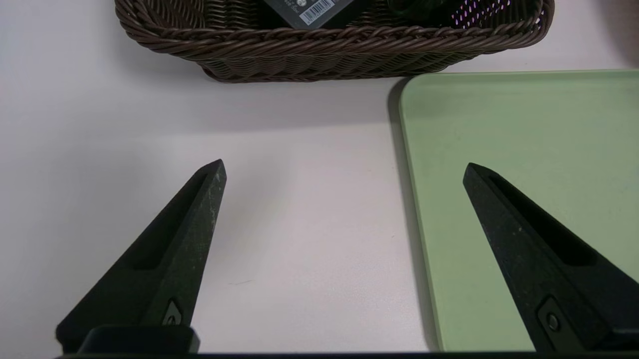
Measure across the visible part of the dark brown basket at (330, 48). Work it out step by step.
Real size ≈ 27.0 cm
Edges: (136, 41), (538, 41)
Size in the image = 538 - 136 = 402 px
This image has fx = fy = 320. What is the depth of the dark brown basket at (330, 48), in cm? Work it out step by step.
Distance = focal length × real size / size in the image = 320 × 27.0 / 402 = 21.5 cm
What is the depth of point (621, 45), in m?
0.37
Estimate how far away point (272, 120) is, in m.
0.29
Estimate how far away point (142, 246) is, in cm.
7.8
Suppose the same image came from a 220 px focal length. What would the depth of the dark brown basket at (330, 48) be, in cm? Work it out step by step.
Distance = focal length × real size / size in the image = 220 × 27.0 / 402 = 14.8 cm
